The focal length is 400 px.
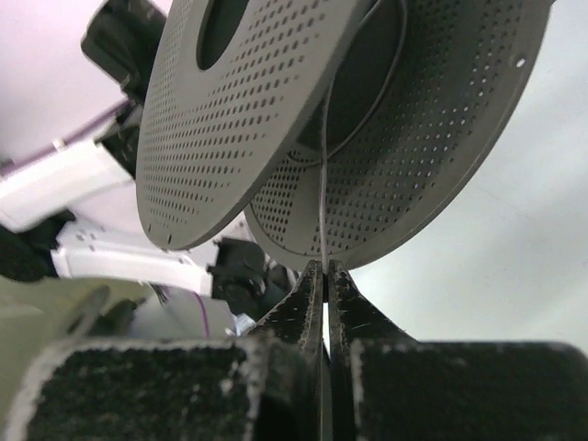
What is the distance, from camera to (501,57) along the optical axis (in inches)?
4.68

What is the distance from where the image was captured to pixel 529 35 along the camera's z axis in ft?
0.368

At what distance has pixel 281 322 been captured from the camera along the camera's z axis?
86mm

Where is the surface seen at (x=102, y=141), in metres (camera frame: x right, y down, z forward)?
(-0.184, -0.076, 0.397)

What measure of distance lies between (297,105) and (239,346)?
0.227 ft

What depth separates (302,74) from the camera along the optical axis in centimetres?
9.3

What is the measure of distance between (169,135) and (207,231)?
0.075 meters

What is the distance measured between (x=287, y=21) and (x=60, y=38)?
2.187 feet

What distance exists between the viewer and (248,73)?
12.1 cm

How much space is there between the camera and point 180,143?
0.528ft

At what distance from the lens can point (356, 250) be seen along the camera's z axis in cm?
15.8

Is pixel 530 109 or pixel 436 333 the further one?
pixel 530 109

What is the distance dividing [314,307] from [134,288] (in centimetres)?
95.2

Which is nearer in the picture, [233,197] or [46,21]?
[233,197]

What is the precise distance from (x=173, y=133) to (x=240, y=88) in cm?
6.2

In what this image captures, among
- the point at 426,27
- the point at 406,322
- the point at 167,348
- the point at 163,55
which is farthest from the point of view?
the point at 406,322

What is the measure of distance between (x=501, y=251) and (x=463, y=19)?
0.394m

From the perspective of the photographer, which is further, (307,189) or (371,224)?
(307,189)

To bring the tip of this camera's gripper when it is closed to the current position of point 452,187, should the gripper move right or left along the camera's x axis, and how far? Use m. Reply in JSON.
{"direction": "right", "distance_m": 0.040}

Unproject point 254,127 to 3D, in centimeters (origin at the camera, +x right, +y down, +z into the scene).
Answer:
(-1.1, -2.5, 10.9)

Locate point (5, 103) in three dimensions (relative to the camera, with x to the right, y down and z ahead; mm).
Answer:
(-455, -185, 662)

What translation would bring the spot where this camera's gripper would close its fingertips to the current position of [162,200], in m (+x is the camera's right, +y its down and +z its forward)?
(-0.065, -0.026, 0.015)

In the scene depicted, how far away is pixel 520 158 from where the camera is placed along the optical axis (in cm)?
53.0

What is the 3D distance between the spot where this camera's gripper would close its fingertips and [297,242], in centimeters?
4.4

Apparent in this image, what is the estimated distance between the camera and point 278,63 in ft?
0.345

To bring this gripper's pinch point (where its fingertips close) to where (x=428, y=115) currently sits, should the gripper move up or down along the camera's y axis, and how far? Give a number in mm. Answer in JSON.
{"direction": "up", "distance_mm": 57}

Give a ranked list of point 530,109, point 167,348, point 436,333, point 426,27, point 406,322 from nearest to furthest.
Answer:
1. point 167,348
2. point 426,27
3. point 436,333
4. point 406,322
5. point 530,109
